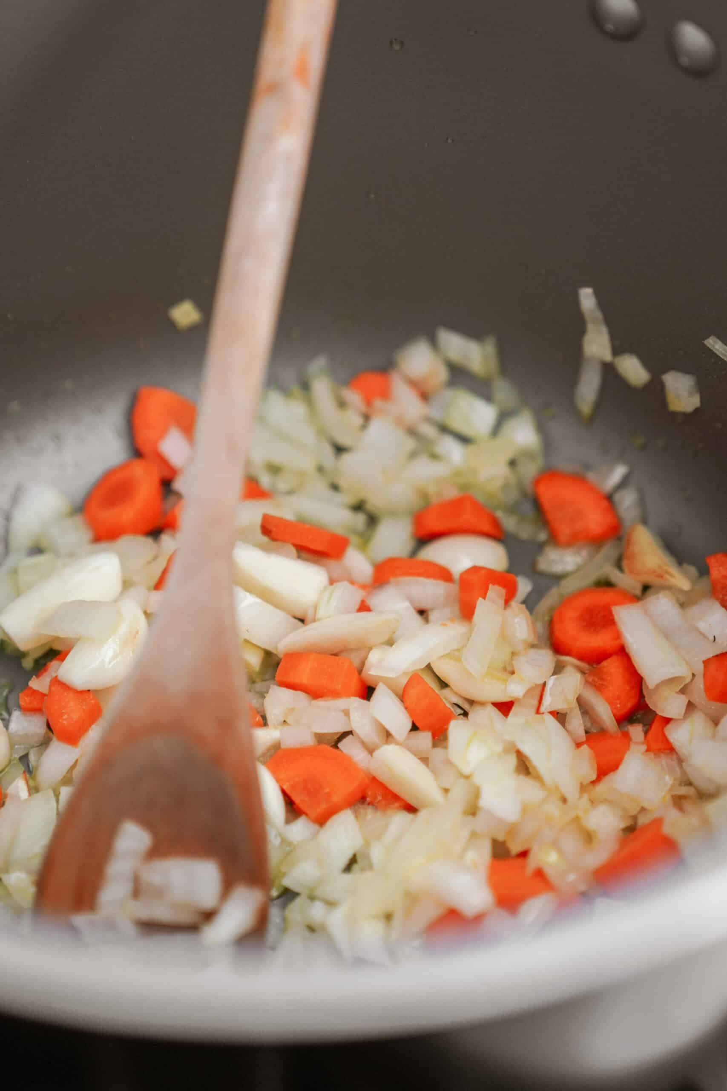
Query: How far is the diced carrot at 318,779 from me, looking through this camera?
A. 37.1 centimetres
B. 58.3 centimetres
Result: A
Query: Across, is the diced carrot at 318,779 bigger than 0.8 centimetres?
A. No
B. Yes
Result: B
Query: Could a parallel gripper set to 10 centimetres close around the spoon head?
A. No
B. Yes
Result: B
Query: Checking: how far is the spoon head from my camera right now?
A. 65.7 centimetres
B. 32.4 centimetres
Result: B
